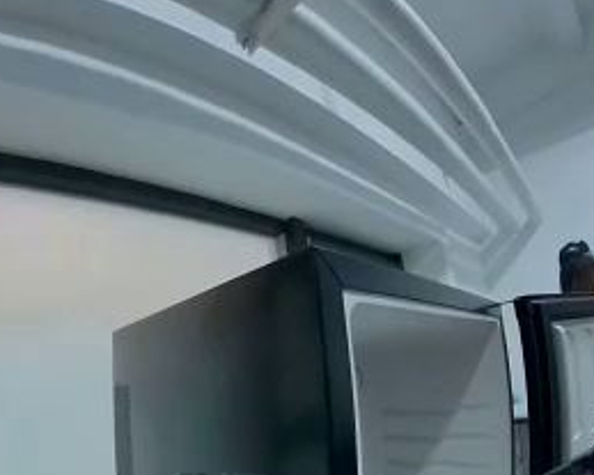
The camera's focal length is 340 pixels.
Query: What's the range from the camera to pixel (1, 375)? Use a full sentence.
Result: Relative to the camera, pixel (1, 375) sits at a depth of 57.3 cm.
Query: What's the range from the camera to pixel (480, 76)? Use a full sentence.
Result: Relative to the camera, pixel (480, 76) sits at a depth of 264.6 cm.
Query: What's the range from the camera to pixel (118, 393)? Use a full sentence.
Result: Relative to the camera, pixel (118, 393) sits at a depth of 34.7 cm.
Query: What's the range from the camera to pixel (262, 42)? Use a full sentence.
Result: Relative to the camera, pixel (262, 42) sits at a depth of 88.8 cm.
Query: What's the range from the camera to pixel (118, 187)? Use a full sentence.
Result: Relative to the camera, pixel (118, 187) sits at a depth of 99.0 cm.
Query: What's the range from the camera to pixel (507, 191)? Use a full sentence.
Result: Relative to the camera, pixel (507, 191) sits at a depth of 224.8 cm.
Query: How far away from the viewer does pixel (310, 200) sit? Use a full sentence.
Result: Pixel (310, 200) has a depth from the camera of 139.3 cm.
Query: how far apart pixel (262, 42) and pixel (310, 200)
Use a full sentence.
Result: distance from pixel (262, 42) to pixel (310, 200) is roughly 63.9 cm
